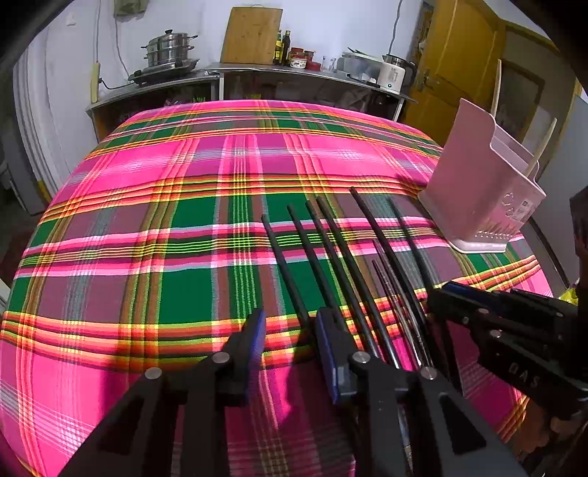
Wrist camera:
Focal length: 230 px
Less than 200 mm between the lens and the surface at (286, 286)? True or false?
True.

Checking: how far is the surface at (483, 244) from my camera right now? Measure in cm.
19.4 cm.

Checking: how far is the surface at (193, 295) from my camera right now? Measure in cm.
12.9 cm.

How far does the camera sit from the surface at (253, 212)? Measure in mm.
179 mm.

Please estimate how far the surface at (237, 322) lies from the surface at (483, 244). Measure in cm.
27.1 cm.

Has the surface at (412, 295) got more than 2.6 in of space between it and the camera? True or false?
True.

